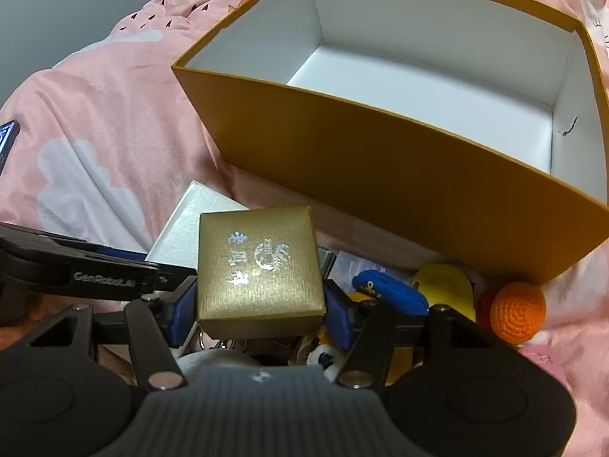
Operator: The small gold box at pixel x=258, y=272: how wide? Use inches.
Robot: I'd put it at 2.0 inches.
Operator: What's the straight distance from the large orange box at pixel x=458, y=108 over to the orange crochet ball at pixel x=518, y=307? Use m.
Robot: ~0.200 metres
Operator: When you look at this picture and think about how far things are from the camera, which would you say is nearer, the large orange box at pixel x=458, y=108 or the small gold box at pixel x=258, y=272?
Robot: The small gold box is closer.
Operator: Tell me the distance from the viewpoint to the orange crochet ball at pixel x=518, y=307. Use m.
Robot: The orange crochet ball at pixel x=518, y=307 sits about 0.150 metres away.
